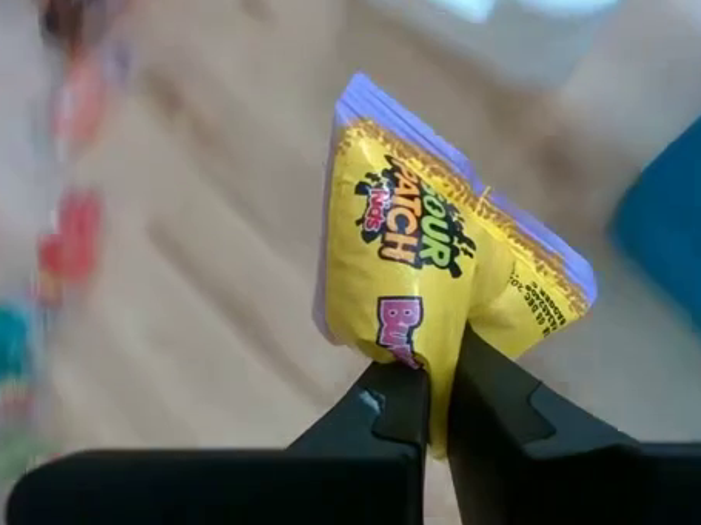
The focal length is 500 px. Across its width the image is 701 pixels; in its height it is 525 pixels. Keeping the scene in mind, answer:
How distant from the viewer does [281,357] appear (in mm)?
249

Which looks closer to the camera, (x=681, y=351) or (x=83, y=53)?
(x=681, y=351)

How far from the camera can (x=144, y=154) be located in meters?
0.276

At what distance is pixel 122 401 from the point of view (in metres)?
0.263

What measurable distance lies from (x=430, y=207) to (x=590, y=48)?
0.200 m

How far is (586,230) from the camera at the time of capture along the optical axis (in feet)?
0.743

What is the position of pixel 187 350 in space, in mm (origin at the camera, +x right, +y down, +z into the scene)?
(-81, 44, 259)

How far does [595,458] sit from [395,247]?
52 millimetres

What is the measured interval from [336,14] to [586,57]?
0.128 m

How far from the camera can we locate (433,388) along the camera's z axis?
8.3cm

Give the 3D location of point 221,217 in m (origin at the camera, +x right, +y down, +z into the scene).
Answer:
(-0.065, -0.023, 0.263)

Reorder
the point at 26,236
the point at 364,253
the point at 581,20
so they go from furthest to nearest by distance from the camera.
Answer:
the point at 26,236 → the point at 581,20 → the point at 364,253

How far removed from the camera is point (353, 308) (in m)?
0.089

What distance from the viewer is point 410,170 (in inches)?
3.76

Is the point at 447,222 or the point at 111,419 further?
the point at 111,419

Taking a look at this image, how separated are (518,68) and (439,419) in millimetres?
205

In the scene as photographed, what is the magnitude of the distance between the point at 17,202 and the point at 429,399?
0.955 feet

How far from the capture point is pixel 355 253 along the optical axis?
0.296ft

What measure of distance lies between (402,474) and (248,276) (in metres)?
0.230

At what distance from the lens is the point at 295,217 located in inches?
10.06

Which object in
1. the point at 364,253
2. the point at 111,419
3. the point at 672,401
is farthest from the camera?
the point at 111,419

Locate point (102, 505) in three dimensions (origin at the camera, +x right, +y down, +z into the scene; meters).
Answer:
(-0.017, 0.017, 0.036)

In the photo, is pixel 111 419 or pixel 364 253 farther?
pixel 111 419
